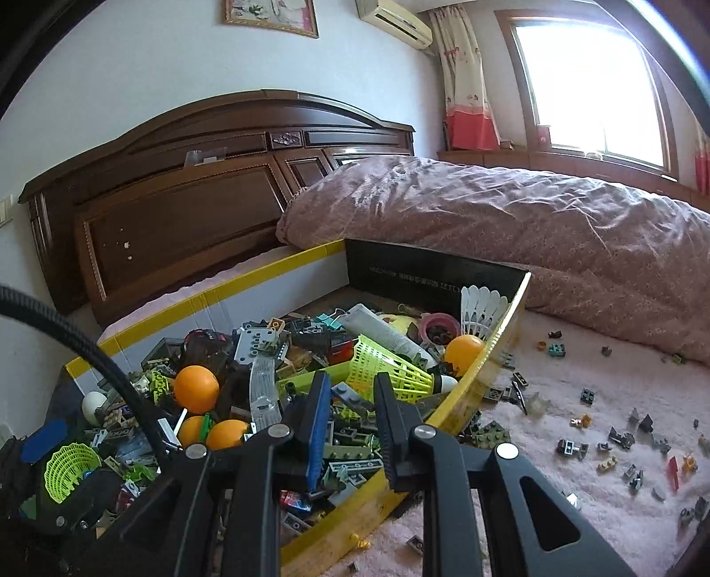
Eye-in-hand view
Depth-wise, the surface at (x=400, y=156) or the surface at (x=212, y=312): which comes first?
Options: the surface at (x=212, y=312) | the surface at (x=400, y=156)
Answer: the surface at (x=212, y=312)
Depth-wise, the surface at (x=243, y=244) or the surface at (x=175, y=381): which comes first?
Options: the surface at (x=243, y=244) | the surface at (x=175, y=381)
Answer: the surface at (x=175, y=381)
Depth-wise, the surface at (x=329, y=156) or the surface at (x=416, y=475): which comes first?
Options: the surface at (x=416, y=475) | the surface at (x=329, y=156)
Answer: the surface at (x=416, y=475)
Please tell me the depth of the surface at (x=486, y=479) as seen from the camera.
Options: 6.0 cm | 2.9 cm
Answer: 6.0 cm
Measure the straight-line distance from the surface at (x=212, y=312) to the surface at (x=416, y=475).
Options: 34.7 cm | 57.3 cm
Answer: 34.7 cm
